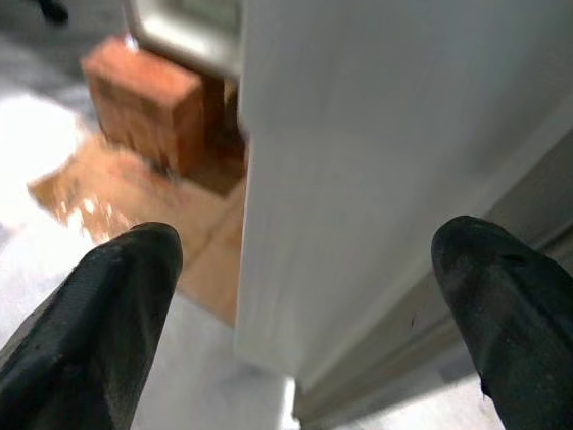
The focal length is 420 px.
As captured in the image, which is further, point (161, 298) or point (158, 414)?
point (158, 414)

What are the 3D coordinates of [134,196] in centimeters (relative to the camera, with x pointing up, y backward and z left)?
(3.7, -84.5, 31.1)

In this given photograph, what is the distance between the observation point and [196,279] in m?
0.77

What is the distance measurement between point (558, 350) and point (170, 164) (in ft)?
2.85

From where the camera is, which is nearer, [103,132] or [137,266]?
[137,266]

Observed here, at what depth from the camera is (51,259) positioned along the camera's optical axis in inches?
29.88

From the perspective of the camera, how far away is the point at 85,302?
0.206 ft

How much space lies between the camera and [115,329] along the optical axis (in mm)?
65

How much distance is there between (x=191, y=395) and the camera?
66.2 cm

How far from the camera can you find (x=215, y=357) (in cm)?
69.7

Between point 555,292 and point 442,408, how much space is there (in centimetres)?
72.6

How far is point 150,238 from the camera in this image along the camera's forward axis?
3.48 inches

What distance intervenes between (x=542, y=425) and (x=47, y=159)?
39.03 inches

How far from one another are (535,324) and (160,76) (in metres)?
0.81

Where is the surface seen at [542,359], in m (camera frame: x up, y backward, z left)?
(-0.022, -0.064, -0.040)

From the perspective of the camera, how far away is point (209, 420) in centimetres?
64.7

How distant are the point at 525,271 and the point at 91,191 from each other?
0.89 m

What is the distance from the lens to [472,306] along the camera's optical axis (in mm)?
84

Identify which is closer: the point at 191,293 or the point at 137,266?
the point at 137,266

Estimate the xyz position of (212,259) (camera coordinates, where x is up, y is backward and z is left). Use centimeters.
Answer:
(-8.6, -79.2, 14.1)

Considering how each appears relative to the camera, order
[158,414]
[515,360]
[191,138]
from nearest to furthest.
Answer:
[515,360]
[158,414]
[191,138]

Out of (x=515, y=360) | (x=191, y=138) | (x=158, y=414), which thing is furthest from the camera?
(x=191, y=138)

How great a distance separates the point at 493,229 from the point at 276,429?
65.5 cm
